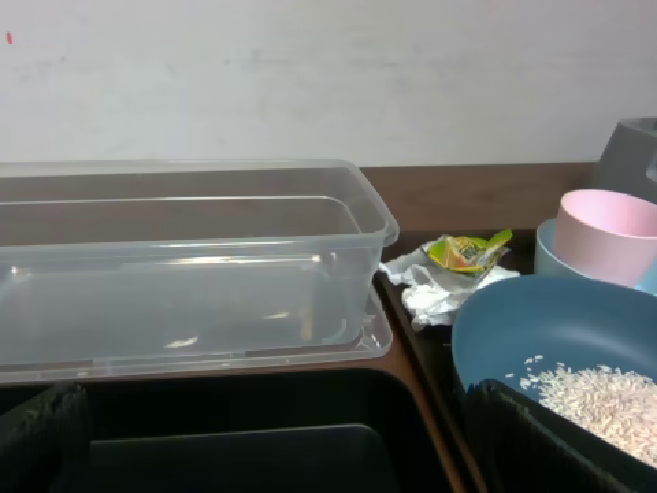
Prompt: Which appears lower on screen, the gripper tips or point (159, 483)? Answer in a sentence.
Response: In the photo, point (159, 483) appears lower than the gripper tips.

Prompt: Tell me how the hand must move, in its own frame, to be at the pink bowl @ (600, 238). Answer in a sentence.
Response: In the end effector's own frame, reaching the pink bowl @ (600, 238) takes a move of 23.2cm right, 6.1cm down and 21.6cm forward.

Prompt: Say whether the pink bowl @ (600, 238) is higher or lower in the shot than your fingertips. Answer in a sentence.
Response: In the shot, the pink bowl @ (600, 238) appears higher than the fingertips.

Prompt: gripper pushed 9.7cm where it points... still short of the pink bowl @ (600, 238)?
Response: yep

